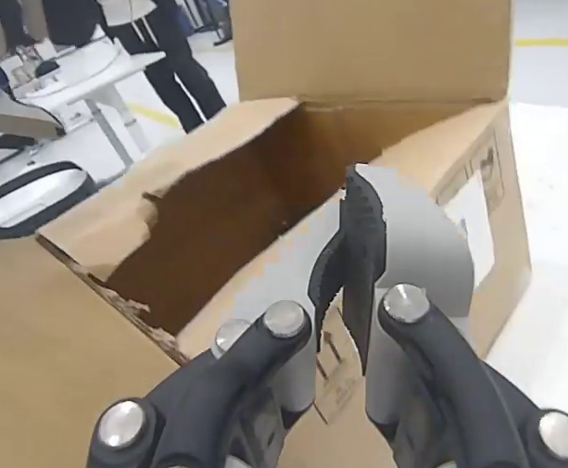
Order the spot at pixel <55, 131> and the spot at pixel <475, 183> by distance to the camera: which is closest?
the spot at pixel <475, 183>
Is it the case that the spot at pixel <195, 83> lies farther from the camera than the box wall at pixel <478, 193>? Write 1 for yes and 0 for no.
1
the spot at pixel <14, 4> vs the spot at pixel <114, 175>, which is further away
the spot at pixel <114, 175>
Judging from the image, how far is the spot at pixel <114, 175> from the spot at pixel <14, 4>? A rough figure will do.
277 cm
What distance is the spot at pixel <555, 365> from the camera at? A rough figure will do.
28 cm
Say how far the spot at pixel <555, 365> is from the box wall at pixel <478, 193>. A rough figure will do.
13 cm
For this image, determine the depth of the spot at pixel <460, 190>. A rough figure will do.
26 cm
